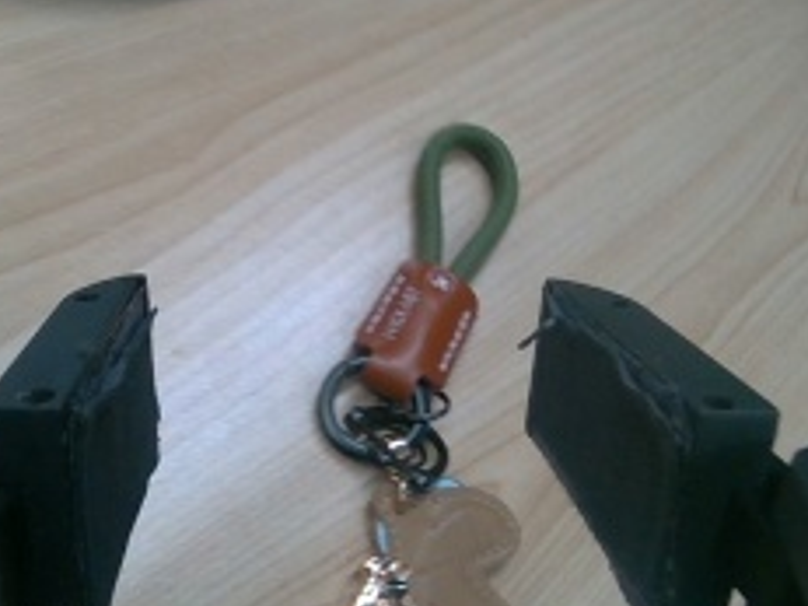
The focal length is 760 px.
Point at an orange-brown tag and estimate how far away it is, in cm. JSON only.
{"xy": [417, 320], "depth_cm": 19.3}
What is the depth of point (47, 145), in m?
0.207
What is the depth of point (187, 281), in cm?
19.7
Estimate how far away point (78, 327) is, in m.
0.093
